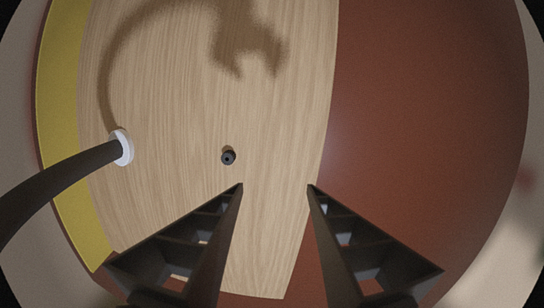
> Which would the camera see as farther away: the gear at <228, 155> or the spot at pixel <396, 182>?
The spot at pixel <396, 182>
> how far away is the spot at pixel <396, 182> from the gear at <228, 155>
1314 mm
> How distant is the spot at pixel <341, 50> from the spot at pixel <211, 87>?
944 mm
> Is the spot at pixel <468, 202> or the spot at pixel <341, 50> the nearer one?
The spot at pixel <341, 50>
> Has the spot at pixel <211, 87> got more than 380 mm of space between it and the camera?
No
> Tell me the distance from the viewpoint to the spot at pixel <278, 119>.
317 mm
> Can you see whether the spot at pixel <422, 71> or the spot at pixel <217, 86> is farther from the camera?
The spot at pixel <422, 71>
